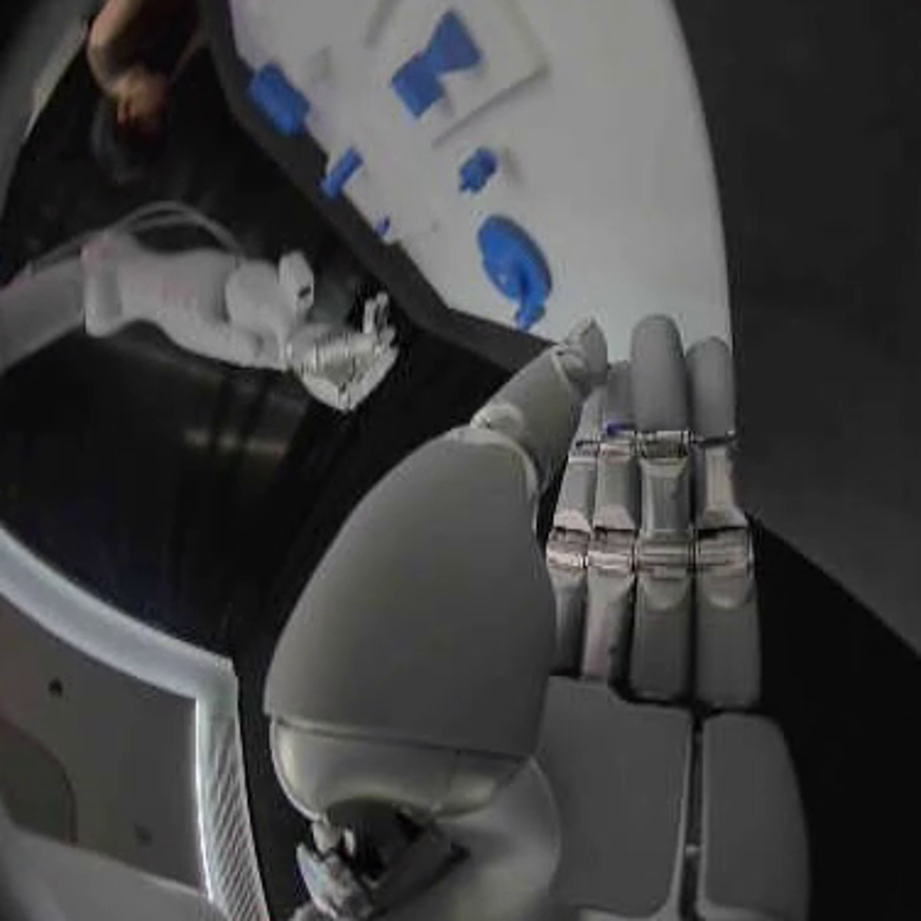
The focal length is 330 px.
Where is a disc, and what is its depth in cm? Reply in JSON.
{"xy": [510, 265], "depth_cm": 20.3}
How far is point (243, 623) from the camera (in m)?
1.370
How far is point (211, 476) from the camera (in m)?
1.025
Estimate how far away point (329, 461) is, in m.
1.376
